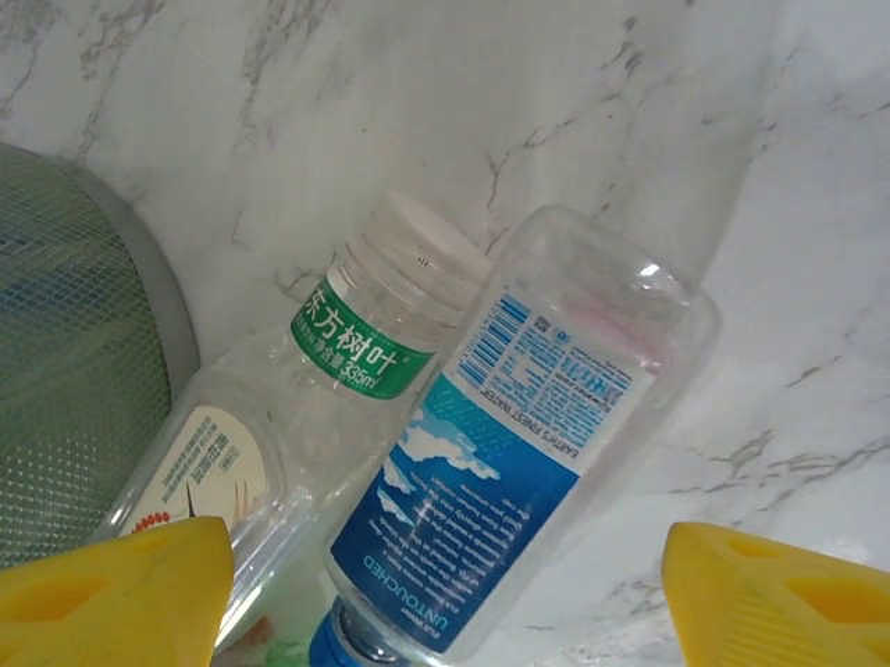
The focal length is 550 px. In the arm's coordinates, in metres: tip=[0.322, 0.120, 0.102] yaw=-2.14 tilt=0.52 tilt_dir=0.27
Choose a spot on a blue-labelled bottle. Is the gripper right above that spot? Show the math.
Blue-labelled bottle: pixel (515, 432)
Where the gripper would land: (509, 482)
Offset right in the image: about 0.001 m
Offset up in the image: about 0.011 m
Image right, in the arm's axes = (cos(yaw), sin(yaw)) = (cos(-2.14), sin(-2.14)) = (-0.539, -0.842)
Image up, in the arm's axes = (-sin(yaw), cos(yaw)) = (0.842, -0.539)
Move = offset right * image right + offset up * image up = 0.001 * (-0.539, -0.842) + 0.011 * (0.842, -0.539) = (0.009, -0.007) m
Goal = tip + move = (0.322, 0.120) + (0.009, -0.007) = (0.331, 0.113) m
Length of the move = sqrt(0.009^2 + (-0.007)^2) = 0.011 m
Lined up (within 0.02 m)? 0.011 < 0.02, so yes
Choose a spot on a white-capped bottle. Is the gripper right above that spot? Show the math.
White-capped bottle: pixel (321, 391)
Where the gripper would land: (509, 482)
Offset right in the image: about -0.053 m
Offset up in the image: about 0.017 m
Image right, in the arm's axes = (cos(yaw), sin(yaw)) = (cos(-2.14), sin(-2.14)) = (-0.539, -0.842)
Image up, in the arm's axes = (-sin(yaw), cos(yaw)) = (0.842, -0.539)
Move = offset right * image right + offset up * image up = -0.053 * (-0.539, -0.842) + 0.017 * (0.842, -0.539) = (0.043, 0.035) m
Goal = tip + move = (0.322, 0.120) + (0.043, 0.035) = (0.365, 0.155) m
Length of the move = sqrt(0.043^2 + 0.035^2) = 0.055 m
Lined up (within 0.02 m)? 0.055 >= 0.02, so no
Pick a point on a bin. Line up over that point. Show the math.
Bin: pixel (70, 320)
Where the gripper would land: (509, 482)
Offset right in the image: about -0.153 m
Offset up in the image: about 0.034 m
Image right, in the arm's axes = (cos(yaw), sin(yaw)) = (cos(-2.14), sin(-2.14)) = (-0.539, -0.842)
Image up, in the arm's axes = (-sin(yaw), cos(yaw)) = (0.842, -0.539)
Move = offset right * image right + offset up * image up = -0.153 * (-0.539, -0.842) + 0.034 * (0.842, -0.539) = (0.111, 0.110) m
Goal = tip + move = (0.322, 0.120) + (0.111, 0.110) = (0.433, 0.230) m
Length of the move = sqrt(0.111^2 + 0.110^2) = 0.156 m
Lined up before moving (within 0.02 m)? 0.156 >= 0.02, so no
